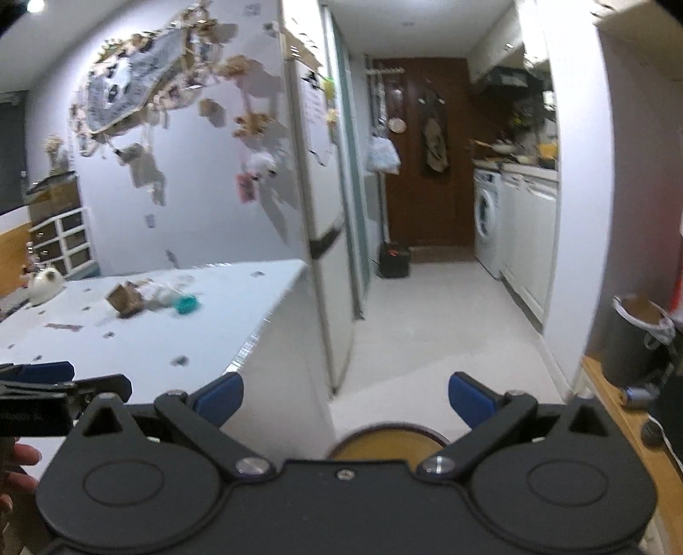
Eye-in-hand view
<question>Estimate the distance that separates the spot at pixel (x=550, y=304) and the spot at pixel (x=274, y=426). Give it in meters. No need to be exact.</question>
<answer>1.44 meters</answer>
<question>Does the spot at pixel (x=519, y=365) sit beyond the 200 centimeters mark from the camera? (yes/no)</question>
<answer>no</answer>
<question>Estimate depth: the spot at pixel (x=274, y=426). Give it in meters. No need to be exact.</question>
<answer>0.49 meters</answer>
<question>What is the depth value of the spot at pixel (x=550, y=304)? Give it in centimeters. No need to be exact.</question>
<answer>136 centimeters</answer>
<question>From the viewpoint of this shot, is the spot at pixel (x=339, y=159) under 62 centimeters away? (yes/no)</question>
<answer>no</answer>
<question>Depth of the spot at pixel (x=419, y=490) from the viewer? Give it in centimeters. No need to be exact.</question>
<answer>5 centimeters</answer>
